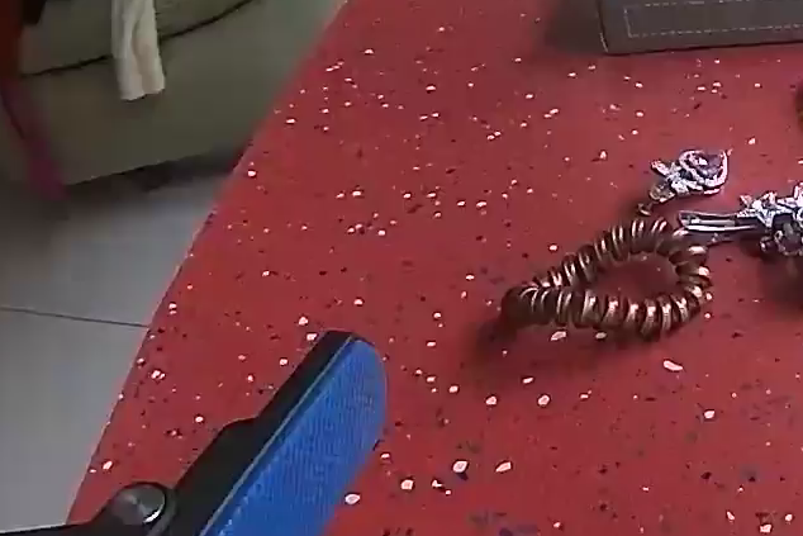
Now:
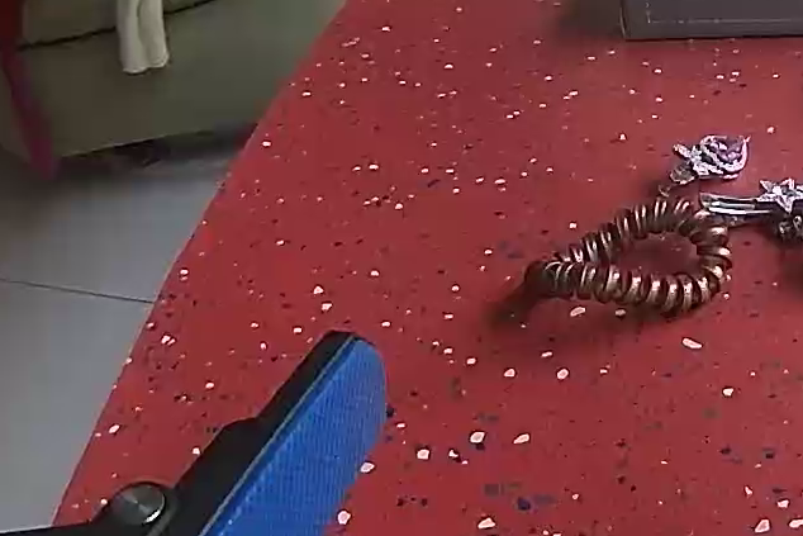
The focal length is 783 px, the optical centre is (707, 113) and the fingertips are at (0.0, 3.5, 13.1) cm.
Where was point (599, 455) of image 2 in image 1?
[581, 482]
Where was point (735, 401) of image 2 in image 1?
[716, 423]
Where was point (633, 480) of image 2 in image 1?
[615, 508]
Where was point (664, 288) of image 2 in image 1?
[642, 311]
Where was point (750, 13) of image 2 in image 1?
[731, 21]
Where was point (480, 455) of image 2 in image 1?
[463, 484]
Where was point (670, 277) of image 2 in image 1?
[648, 300]
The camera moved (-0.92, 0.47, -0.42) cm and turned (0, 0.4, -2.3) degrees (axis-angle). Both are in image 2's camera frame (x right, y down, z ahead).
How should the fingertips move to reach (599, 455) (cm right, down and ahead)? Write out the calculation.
Match in image 1: (581, 482)
Lens distortion: too large to triangulate
Depth by eye ≈ 18.3 cm
Right of the camera ≈ -2.7 cm
Down from the camera ≈ 8.6 cm
From the fingertips = (right, down, depth) − fingertips = (-2.7, 8.6, 18.3) − (0.0, 3.5, 13.1) = (-2.7, 5.1, 5.2) cm
If I closed now, would that point be between the fingertips? no
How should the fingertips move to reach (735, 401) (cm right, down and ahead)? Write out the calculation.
Match in image 1: (716, 423)
Lens distortion: significant, but it mostly cancels in the depth
Corrected for the turn = (716, 423) rotated by (0, -0.4, 2.3) degrees = (698, 423)
Disparity in x = 698 − 735 = -37 px
Pixels from centre = 698 − 707 = -9 px
Depth = (focal length × move right − pixels from centre × move ahead) / disparity = (783 × (-0.92) − (-9) × (-0.42)) / (-37) = (-720.36 − 3.78) / (-37) = -724.14 / (-37) = 19.6 cm
Right of the camera ≈ 0.7 cm
Down from the camera ≈ 7.5 cm
From the fingertips = (right, down, depth) − fingertips = (0.7, 7.5, 19.6) − (0.0, 3.5, 13.1) = (0.7, 4.0, 6.5) cm
If I closed now, would that point be between the fingertips? no
